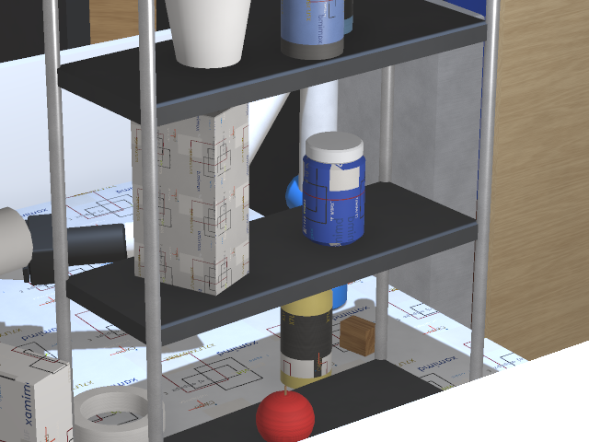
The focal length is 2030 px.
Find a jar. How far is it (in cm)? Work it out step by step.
Location: (333, 189)
Opposite edges: (332, 246), (334, 132)
Size in pixels = sqrt((334 - 332)^2 + (246 - 132)^2) = 114 px
Physical size: about 11.7 cm
Depth = focal length * physical size / size in pixels = 2030 * 11.7 / 114 = 208.3 cm
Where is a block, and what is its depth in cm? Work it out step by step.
Location: (357, 335)
Opposite edges: (357, 317), (357, 353)
Size in pixels = 353 - 317 = 36 px
Physical size: about 4.3 cm
Depth = focal length * physical size / size in pixels = 2030 * 4.3 / 36 = 242.5 cm
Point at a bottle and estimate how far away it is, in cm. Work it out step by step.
Location: (306, 340)
Opposite edges: (280, 338), (331, 339)
Size in pixels = sqrt((331 - 280)^2 + (339 - 338)^2) = 51 px
Physical size: about 5.8 cm
Depth = focal length * physical size / size in pixels = 2030 * 5.8 / 51 = 230.9 cm
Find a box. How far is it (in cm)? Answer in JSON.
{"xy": [198, 200], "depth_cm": 193.4}
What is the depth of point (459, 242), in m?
2.124
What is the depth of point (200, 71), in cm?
190.5
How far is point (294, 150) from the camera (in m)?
3.683
